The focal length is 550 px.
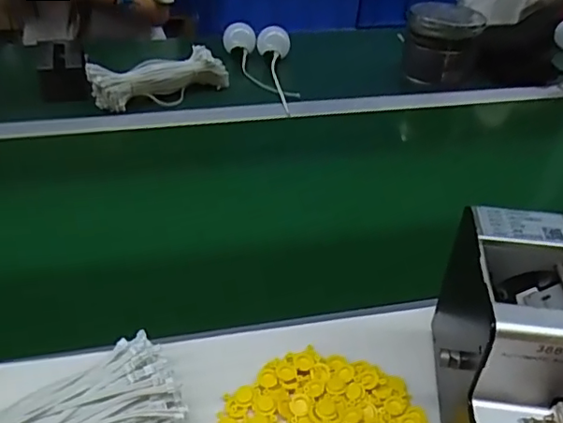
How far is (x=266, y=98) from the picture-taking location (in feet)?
3.11

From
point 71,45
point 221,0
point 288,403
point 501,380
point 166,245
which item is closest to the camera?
point 501,380

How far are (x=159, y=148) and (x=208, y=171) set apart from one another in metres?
0.10

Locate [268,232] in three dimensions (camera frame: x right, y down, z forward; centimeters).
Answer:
(-2.4, 4.0, 104.3)

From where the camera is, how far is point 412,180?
1031 millimetres

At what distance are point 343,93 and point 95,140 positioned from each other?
1.467 feet

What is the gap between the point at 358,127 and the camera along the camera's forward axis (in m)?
1.03

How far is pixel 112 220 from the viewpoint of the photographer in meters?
0.94

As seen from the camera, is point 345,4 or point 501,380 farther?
point 345,4

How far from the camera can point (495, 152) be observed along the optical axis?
99.3 cm

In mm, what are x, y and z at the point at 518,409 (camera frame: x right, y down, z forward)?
(149, 125, 347)

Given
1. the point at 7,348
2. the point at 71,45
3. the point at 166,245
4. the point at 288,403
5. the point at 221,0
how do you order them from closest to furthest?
the point at 288,403 < the point at 7,348 < the point at 71,45 < the point at 166,245 < the point at 221,0

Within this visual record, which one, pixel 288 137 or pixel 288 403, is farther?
pixel 288 137

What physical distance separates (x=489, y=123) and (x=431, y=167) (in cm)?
12.6

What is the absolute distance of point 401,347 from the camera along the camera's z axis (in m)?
0.57

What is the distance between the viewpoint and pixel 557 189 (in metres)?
0.98

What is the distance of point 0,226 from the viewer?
81.9 centimetres

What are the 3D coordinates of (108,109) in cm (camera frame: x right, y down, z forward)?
(-25.8, -15.2, 82.3)

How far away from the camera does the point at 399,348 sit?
573 millimetres

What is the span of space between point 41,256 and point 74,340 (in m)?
0.14

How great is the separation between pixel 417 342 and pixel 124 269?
0.56 m

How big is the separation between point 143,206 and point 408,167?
0.49m

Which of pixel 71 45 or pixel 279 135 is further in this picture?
pixel 279 135
